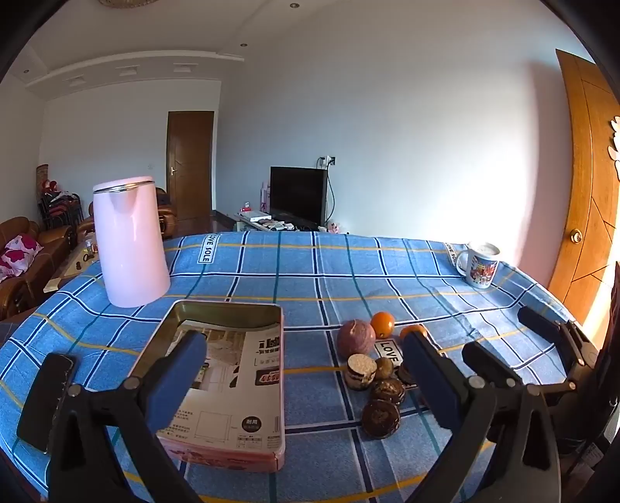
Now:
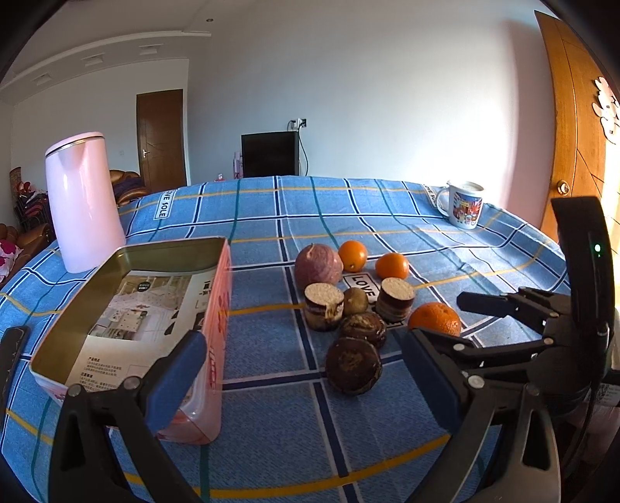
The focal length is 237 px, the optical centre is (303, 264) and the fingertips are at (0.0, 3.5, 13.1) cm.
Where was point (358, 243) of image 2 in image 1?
[387, 313]
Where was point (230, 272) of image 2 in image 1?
[282, 334]
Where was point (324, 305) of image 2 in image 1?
[362, 373]
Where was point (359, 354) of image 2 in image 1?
[386, 412]
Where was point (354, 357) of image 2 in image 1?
[382, 414]
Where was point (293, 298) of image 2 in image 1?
[334, 361]
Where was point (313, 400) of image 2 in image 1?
[350, 442]
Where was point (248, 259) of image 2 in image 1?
[294, 320]
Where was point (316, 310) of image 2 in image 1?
[356, 376]
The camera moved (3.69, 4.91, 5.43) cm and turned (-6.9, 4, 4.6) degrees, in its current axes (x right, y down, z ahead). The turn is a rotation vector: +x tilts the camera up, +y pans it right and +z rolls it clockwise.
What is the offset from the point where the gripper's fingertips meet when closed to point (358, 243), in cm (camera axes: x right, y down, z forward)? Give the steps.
Same point in image 1: (387, 313)
Lens distortion: too large to triangulate
Depth by eye ≈ 27.7 cm
Right of the camera ≈ 6.6 cm
Down from the camera ≈ -2.6 cm
From the fingertips = (right, down, depth) - fingertips = (6.6, -2.6, 27.7) - (0.0, 3.5, 13.1) = (6.6, -6.1, 14.6) cm
Between the fingers? no
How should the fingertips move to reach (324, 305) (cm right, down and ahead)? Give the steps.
Same point in image 1: (362, 373)
Lens distortion: too large to triangulate
Depth by eye ≈ 18.1 cm
Right of the camera = (x - centre x) * depth / focal length = (324 - 303) * 18.1 / 237 = 1.6 cm
Down from the camera = (y - centre y) * depth / focal length = (305 - 264) * 18.1 / 237 = 3.1 cm
From the fingertips = (right, down, depth) - fingertips = (1.6, 3.1, 18.1) - (0.0, 3.5, 13.1) = (1.6, -0.4, 5.0) cm
Between the fingers? no
